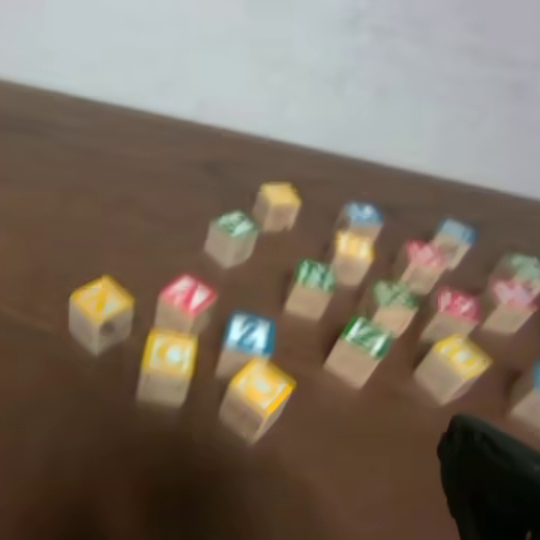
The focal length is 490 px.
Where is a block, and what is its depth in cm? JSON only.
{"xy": [99, 302], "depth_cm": 30.8}
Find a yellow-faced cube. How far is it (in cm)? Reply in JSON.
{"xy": [276, 209], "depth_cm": 43.3}
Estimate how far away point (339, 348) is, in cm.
32.8
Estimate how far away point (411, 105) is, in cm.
54.8
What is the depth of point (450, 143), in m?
0.57
